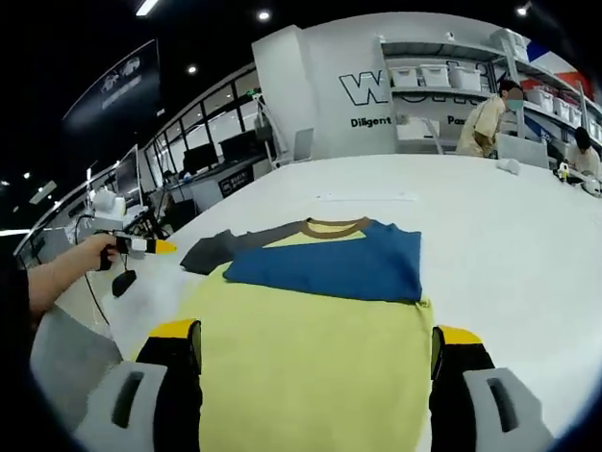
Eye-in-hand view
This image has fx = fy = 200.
Prompt: Give the depth of the surface at x=185, y=200 relative to the camera. Answer in a sentence.
Response: It's 2.35 m away.

Prompt: Which of the shirt @ x=314, y=354 and the surface at x=387, y=99 is the camera farther from? Tell me briefly.
Response: The surface at x=387, y=99, by depth.

Prompt: Does the surface at x=168, y=266 lie farther from the camera than the surface at x=236, y=215? Return a boolean.
Response: false

Prompt: I need the depth offset of the surface at x=358, y=136 relative to the surface at x=431, y=82, please. Answer in a sentence.
Response: The gap is 1.14 m.

Prompt: Quick check: how far is the surface at x=358, y=136 from the shirt @ x=314, y=354? Answer in a sentence.
Response: It comes to 2.70 m.

Prompt: How far is the surface at x=168, y=266 located from the surface at x=335, y=122? Tell me briefly.
Response: Looks like 2.63 m.

Prompt: For this image, determine the depth of the surface at x=335, y=122. Tell me briefly.
Response: Maybe 2.44 m.

Prompt: Estimate the distance that separates the surface at x=387, y=99 and the surface at x=185, y=200. Tell me briefly.
Response: 2.88 m

